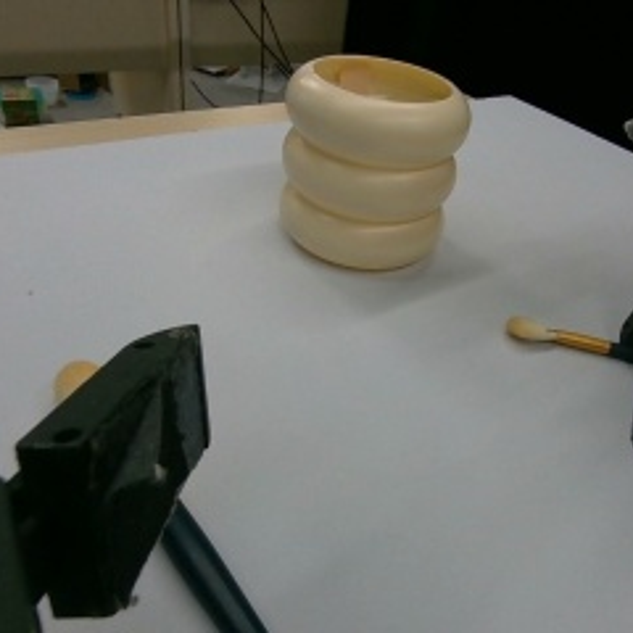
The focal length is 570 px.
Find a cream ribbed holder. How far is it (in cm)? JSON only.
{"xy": [378, 112], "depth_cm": 28.0}
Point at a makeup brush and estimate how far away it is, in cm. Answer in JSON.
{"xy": [523, 328], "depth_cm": 31.0}
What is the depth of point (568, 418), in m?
0.273
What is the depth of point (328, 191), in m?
0.307
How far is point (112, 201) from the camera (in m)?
0.360
